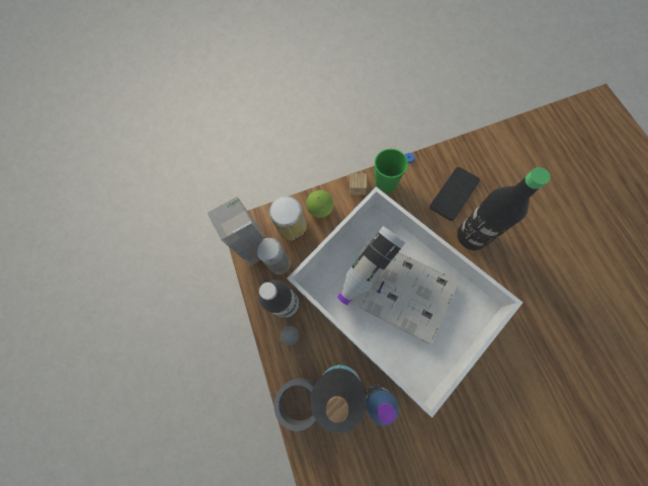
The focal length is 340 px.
### Straight-line distance, the spot at pixel (x=361, y=233) to the ball @ (x=290, y=335)?
(A) 302 mm (B) 982 mm (C) 544 mm (D) 167 mm
A

### Which object lies further away from the lens, the can @ (x=273, y=255) or the spot at pixel (x=507, y=12)?
(A) the can @ (x=273, y=255) (B) the spot at pixel (x=507, y=12)
B

### What depth does the camera see the ball @ (x=290, y=335) at?
(A) 2973 mm (B) 740 mm (C) 5962 mm (D) 1483 mm
B

### For my depth test, please say which of the box @ (x=237, y=229) and the spot at pixel (x=8, y=335) is the farther object.
(A) the spot at pixel (x=8, y=335) (B) the box @ (x=237, y=229)
A

